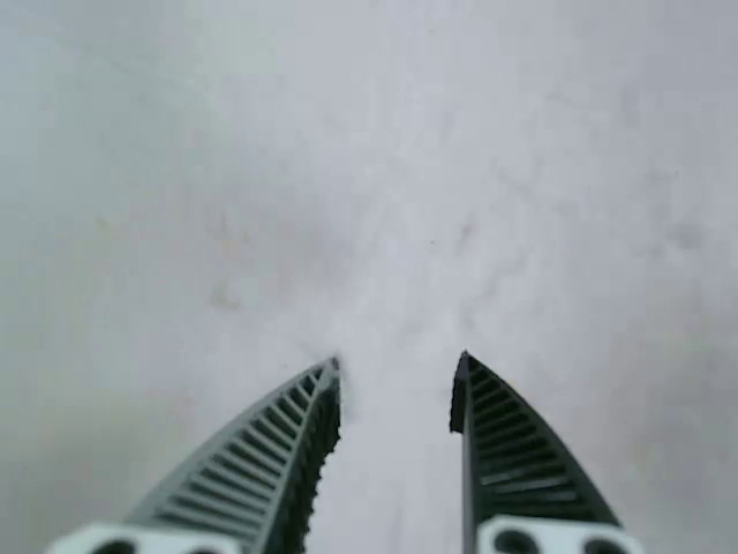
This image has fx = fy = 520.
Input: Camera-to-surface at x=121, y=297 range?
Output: That's 0.176 m.
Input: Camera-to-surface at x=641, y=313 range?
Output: That's 0.173 m.
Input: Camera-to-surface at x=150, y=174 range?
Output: That's 0.176 m.
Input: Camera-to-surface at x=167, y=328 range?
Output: That's 0.175 m.
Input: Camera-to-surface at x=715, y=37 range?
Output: That's 0.172 m.
